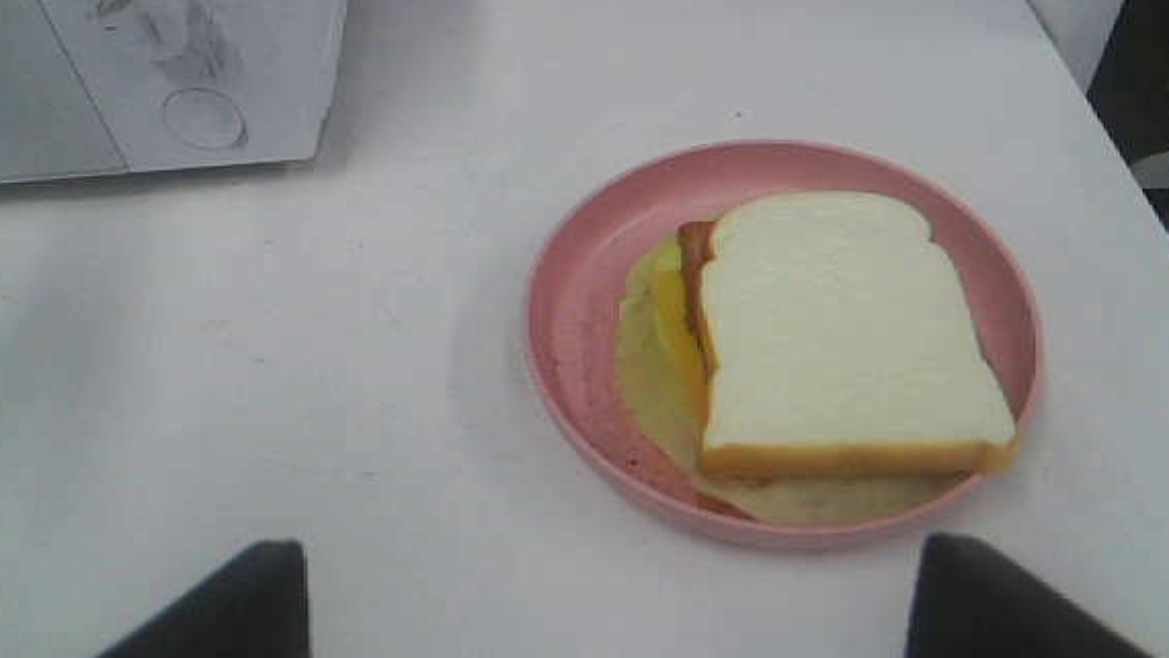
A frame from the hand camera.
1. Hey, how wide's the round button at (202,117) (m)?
0.035 m
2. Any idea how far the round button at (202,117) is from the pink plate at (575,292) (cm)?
19.8 cm
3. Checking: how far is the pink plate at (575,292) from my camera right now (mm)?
460 mm
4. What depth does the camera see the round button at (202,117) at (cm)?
48.8 cm
